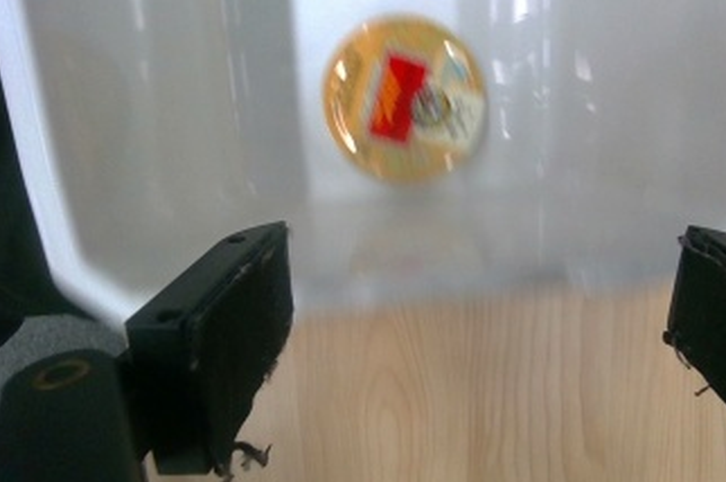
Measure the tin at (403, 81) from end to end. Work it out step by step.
Real size ≈ 7.5 cm
Endpoints: (403, 16), (403, 181)
Apparent size = 181 - 16 = 165 px
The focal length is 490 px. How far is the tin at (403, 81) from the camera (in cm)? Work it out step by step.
Depth = focal length × real size / apparent size = 490 × 7.5 / 165 = 22.3 cm
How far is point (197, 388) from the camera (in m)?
0.064
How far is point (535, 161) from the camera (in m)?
0.251
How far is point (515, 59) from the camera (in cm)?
24.1
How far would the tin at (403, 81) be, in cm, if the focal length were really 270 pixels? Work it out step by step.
Depth = focal length × real size / apparent size = 270 × 7.5 / 165 = 12.3 cm
